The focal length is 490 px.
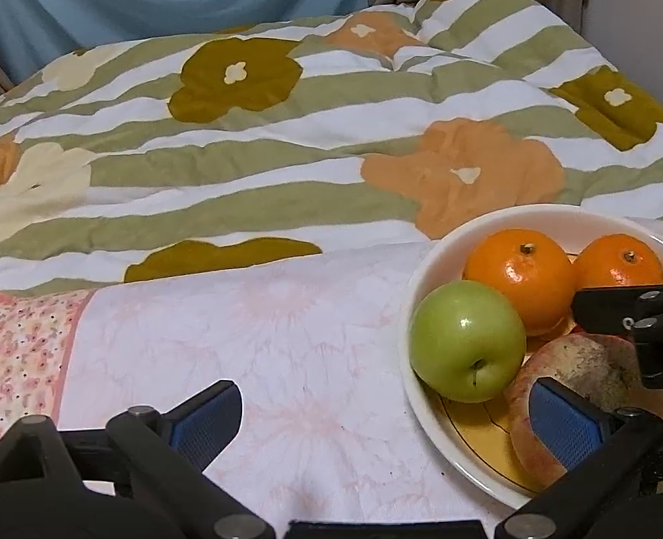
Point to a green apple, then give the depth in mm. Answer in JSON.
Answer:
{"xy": [468, 341], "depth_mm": 197}

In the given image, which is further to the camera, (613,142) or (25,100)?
(25,100)

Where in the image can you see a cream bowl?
(433, 272)

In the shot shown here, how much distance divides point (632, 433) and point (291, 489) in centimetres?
17.6

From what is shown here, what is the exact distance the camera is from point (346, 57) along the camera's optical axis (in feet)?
2.60

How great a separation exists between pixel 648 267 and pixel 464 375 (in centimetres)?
12.6

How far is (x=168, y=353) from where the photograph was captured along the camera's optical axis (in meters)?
0.28

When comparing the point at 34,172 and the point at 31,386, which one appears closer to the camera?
the point at 31,386

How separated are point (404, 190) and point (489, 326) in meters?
0.45

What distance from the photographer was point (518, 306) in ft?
0.76

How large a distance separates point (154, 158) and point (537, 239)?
0.64 meters

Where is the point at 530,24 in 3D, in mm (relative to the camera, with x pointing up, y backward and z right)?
(513, -869, 400)

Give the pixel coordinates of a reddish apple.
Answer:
(578, 377)

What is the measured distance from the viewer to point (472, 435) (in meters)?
0.22

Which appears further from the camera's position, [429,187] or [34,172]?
[34,172]

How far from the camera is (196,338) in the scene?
288mm

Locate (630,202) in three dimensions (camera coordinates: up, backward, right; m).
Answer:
(0.091, -0.566, 0.396)

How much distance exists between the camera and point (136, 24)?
48.46 inches

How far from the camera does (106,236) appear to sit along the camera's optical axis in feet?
2.18

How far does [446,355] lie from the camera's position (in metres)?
0.20
